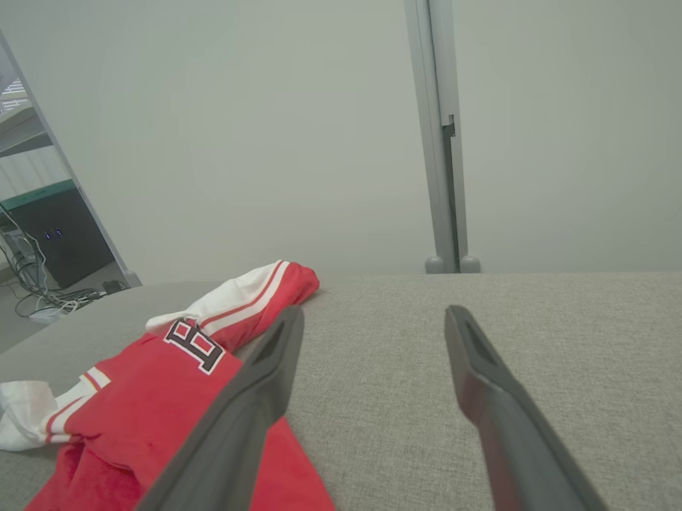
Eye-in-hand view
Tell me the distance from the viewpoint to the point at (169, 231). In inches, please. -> 39.2
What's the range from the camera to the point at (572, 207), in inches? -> 22.4
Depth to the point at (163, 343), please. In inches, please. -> 10.4
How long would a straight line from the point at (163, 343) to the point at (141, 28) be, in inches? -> 30.6
